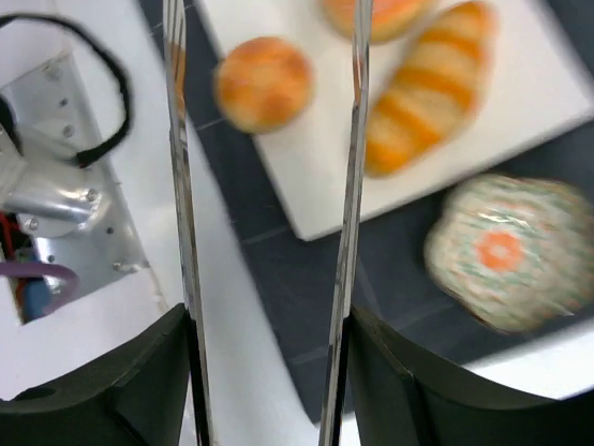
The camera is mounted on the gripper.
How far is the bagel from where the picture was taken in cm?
27.4 centimetres
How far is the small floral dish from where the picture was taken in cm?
28.5 centimetres
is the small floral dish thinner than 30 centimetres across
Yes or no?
yes
